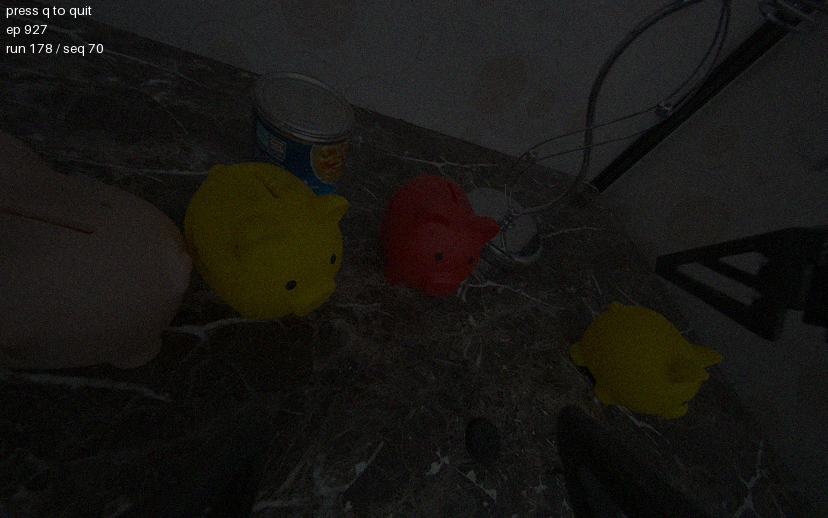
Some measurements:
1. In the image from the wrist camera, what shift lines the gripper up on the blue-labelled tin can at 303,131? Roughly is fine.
left by 85 millimeters / up by 69 millimeters
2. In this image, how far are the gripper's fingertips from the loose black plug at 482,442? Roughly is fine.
211 millimeters
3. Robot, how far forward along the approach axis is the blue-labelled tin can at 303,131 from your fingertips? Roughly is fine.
185 millimeters
